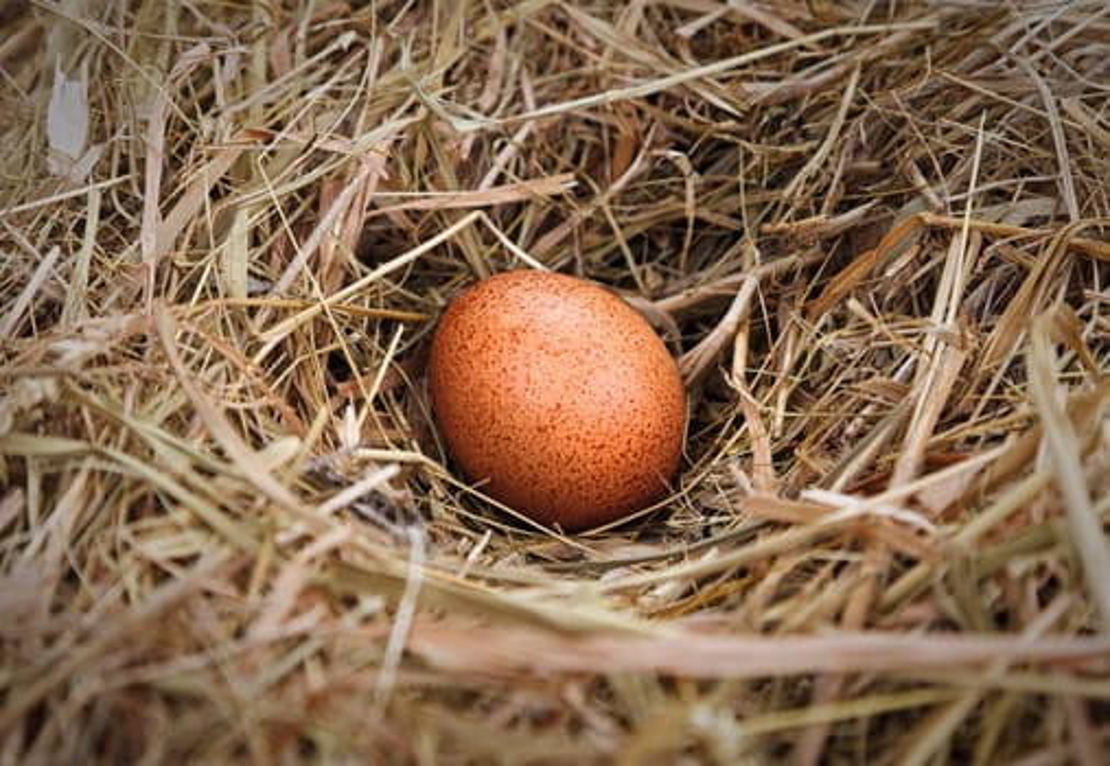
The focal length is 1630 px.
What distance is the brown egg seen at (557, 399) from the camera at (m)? 0.296 meters.
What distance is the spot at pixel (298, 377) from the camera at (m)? 0.301 meters.
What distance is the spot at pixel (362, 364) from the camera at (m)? 0.322 meters.
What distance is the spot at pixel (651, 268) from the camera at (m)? 0.344 meters.
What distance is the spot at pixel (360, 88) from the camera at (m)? 0.318 meters.
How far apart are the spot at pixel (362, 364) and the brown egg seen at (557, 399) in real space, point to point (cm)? 4.7 centimeters.
